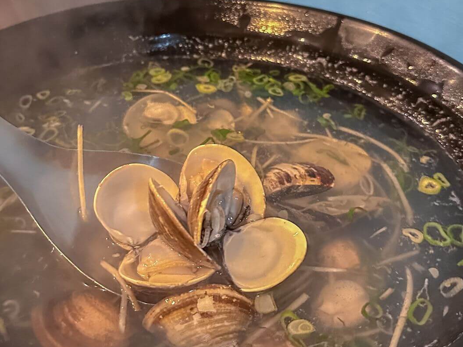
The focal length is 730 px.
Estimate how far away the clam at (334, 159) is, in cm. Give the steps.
Edges: (301, 144), (360, 184)
Physical size ≈ 3.0 cm
Apparent size = √((360 − 301)² + (184 − 144)²) = 71 px
Distance = focal length × physical size ÷ apparent size = 730 × 3.0 ÷ 71 = 30.8 cm
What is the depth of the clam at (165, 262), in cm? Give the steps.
Edges: (118, 267), (214, 272)
Physical size ≈ 3.3 cm
Apparent size = √((214 − 118)² + (272 − 267)²) = 96 px
Distance = focal length × physical size ÷ apparent size = 730 × 3.3 ÷ 96 = 25.1 cm
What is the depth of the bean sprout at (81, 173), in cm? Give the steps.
Edges: (78, 124), (83, 220)
Physical size ≈ 3.7 cm
Apparent size = √((83 − 78)² + (220 − 124)²) = 96 px
Distance = focal length × physical size ÷ apparent size = 730 × 3.7 ÷ 96 = 28.1 cm
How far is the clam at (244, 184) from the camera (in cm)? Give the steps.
Edges: (179, 187), (263, 187)
Physical size ≈ 3.2 cm
Apparent size = 263 − 179 = 84 px
Distance = focal length × physical size ÷ apparent size = 730 × 3.2 ÷ 84 = 27.8 cm
